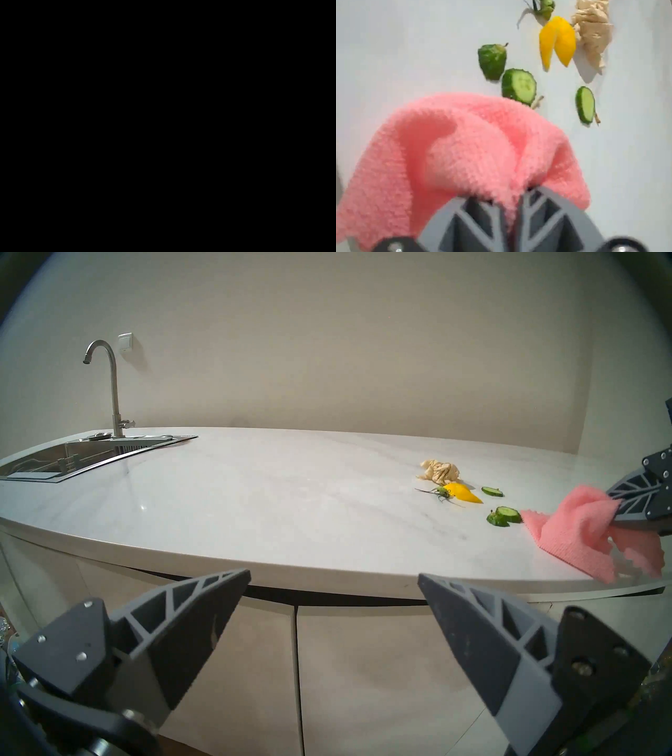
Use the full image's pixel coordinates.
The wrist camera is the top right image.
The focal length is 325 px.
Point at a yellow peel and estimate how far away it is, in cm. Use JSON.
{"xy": [561, 44], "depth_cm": 25.5}
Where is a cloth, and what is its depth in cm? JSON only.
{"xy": [462, 154], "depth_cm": 10.7}
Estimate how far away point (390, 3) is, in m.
0.145
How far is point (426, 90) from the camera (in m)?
0.151
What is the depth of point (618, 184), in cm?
29.6
